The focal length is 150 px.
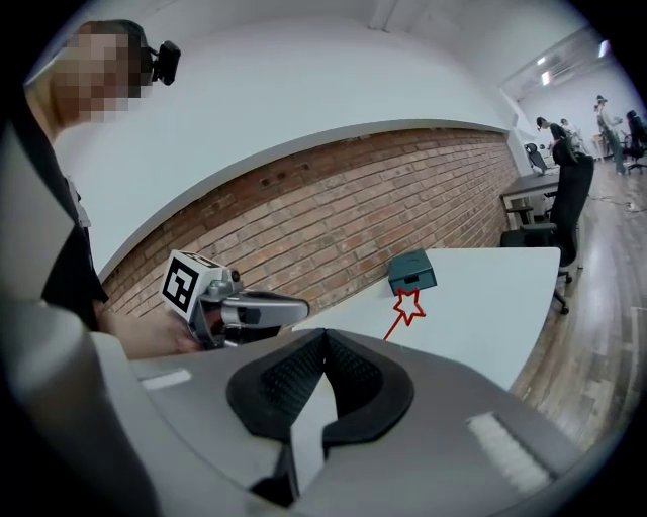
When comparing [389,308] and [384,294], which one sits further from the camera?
[384,294]

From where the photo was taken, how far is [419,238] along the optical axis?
0.729m

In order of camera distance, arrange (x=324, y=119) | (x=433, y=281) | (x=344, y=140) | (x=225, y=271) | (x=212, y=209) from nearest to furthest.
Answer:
1. (x=225, y=271)
2. (x=433, y=281)
3. (x=324, y=119)
4. (x=212, y=209)
5. (x=344, y=140)

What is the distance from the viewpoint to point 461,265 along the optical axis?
44.1cm

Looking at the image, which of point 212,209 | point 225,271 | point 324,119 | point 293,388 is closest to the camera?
point 293,388

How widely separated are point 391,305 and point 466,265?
307mm

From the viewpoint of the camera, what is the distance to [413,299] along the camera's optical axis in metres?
0.427

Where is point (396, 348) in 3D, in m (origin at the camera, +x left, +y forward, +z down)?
(-0.041, 0.076, 0.054)

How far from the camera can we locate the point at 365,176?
67.1cm

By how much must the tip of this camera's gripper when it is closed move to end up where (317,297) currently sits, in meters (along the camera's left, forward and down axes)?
(0.031, 0.541, 0.128)

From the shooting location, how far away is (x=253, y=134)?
45.4 cm

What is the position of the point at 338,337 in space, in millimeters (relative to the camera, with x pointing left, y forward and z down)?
(-8, 92, 54)

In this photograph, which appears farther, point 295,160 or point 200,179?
point 295,160

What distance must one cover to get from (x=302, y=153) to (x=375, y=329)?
0.751m

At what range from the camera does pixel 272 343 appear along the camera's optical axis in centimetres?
8.1

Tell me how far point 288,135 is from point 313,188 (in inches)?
9.31

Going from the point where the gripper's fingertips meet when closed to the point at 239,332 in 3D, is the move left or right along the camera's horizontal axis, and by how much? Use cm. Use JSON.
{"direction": "left", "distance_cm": 11.7}

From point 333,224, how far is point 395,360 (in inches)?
24.30

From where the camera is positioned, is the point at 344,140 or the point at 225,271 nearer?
the point at 225,271

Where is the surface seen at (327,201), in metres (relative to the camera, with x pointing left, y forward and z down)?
(-0.002, 0.644, -0.237)

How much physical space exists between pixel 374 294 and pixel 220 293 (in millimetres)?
543

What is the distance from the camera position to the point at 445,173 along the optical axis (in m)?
0.763

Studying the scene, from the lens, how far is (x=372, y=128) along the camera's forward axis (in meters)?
0.583

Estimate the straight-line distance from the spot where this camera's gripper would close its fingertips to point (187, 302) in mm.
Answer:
147

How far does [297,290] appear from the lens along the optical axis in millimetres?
632

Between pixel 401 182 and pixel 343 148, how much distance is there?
13.55 inches

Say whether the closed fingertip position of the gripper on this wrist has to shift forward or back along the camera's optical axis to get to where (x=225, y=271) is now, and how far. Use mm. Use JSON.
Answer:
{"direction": "forward", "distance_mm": 89}
